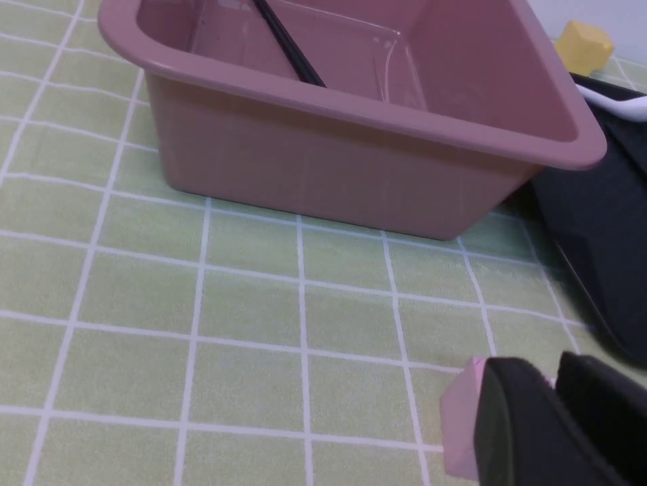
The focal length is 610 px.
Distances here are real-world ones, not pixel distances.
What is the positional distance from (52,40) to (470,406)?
0.323 m

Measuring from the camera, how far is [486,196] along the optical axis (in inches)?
12.05

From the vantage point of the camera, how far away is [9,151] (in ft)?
0.982

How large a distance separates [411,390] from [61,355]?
146mm

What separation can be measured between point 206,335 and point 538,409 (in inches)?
7.18

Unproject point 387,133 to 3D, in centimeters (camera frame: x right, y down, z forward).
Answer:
(2.8, -4.7, 26.5)

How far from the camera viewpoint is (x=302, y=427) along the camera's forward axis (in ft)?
0.793

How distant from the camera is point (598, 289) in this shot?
0.340 m

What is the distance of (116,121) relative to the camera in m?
0.339

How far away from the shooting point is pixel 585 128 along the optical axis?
29.4 cm

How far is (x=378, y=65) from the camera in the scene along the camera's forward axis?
1.561 feet

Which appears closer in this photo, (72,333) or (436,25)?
(72,333)

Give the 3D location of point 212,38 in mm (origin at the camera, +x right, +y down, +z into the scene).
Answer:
(-79, -145, 433)

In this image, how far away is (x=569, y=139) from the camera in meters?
0.295

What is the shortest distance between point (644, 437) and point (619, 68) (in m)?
0.627

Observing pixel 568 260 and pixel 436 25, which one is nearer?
pixel 568 260

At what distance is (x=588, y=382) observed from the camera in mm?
105

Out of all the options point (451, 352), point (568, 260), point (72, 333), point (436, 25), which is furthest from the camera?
point (436, 25)

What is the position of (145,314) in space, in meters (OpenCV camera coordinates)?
(-0.076, 0.030, 0.257)

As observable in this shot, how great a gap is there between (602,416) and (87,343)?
0.199m

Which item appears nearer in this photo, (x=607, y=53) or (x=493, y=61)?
(x=493, y=61)

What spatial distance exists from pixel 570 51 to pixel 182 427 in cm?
50.3

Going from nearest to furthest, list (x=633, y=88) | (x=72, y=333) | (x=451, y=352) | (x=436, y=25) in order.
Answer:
(x=72, y=333), (x=451, y=352), (x=436, y=25), (x=633, y=88)
